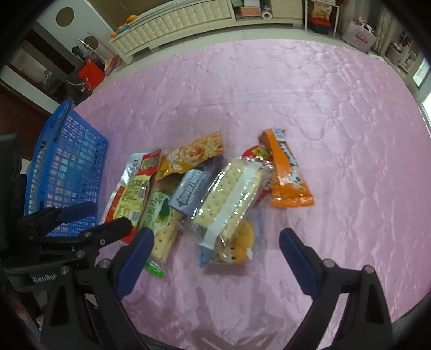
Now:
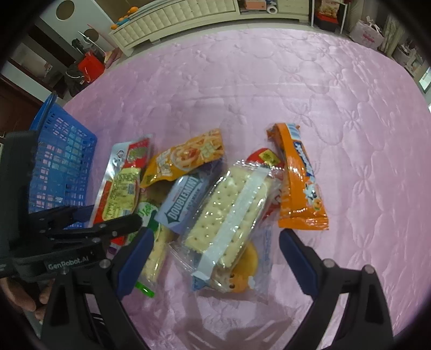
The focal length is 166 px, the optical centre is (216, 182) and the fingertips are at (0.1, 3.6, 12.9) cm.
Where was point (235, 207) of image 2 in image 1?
[233, 191]
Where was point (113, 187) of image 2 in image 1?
[126, 191]
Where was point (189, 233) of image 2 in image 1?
[197, 211]
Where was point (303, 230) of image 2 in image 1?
[291, 210]
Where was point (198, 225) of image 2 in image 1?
[204, 207]
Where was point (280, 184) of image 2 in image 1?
[269, 173]
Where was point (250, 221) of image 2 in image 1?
[246, 202]
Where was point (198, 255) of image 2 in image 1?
[205, 229]
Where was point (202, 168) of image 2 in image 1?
[206, 162]
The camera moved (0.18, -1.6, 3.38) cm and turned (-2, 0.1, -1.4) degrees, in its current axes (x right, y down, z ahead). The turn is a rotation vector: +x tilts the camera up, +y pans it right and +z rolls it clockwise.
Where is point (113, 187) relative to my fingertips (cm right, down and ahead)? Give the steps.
In image 1: (126, 191)
Lens distortion: too large to triangulate
Depth ~ 17.8 cm
Right of the camera ~ -12.8 cm
Down from the camera ~ 0.6 cm
Offset = (right, down, depth) - fingertips = (-12.8, 0.6, 17.8) - (0.1, 3.6, 12.9) = (-12.9, -3.0, 4.9) cm
Between the fingers? no
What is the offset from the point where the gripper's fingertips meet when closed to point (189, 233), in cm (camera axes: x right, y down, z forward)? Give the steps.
In image 1: (197, 211)
Lens distortion: too large to triangulate
Depth ~ 11.9 cm
Right of the camera ~ -2.0 cm
Down from the camera ~ 3.8 cm
Offset = (right, down, depth) - fingertips = (-2.0, 3.8, 11.9) - (0.1, 3.6, 12.9) = (-2.1, 0.2, -1.0) cm
Between the fingers? maybe
